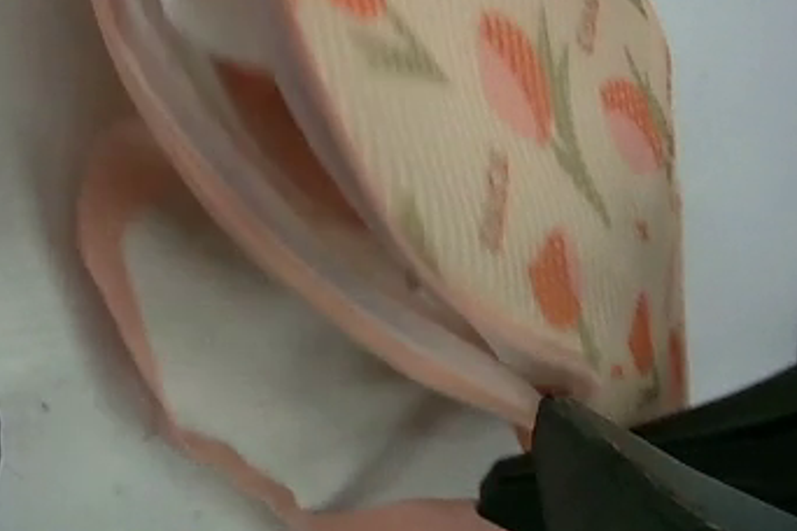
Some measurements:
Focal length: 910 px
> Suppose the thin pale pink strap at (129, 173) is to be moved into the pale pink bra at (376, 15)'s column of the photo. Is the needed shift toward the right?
yes
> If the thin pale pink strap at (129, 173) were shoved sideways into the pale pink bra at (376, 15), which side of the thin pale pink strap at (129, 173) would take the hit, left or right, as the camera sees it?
right
